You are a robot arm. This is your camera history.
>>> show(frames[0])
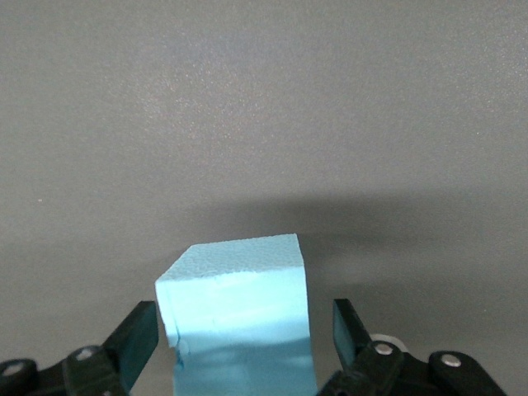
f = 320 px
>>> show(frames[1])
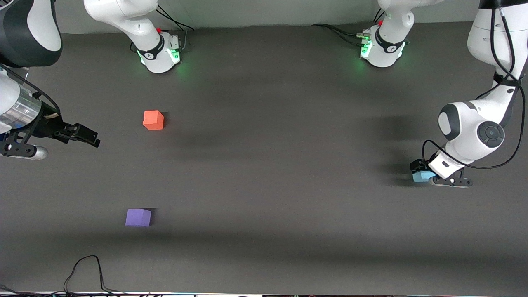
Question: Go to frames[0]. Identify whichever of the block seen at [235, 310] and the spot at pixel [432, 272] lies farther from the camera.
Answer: The spot at pixel [432, 272]

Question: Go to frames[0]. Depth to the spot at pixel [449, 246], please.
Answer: Roughly 17.5 cm

